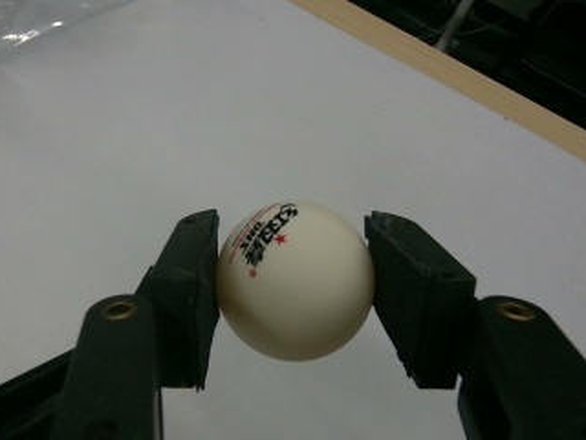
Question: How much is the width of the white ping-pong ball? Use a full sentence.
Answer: To fit around the white ping-pong ball, the fingers should spread 0.037 m.

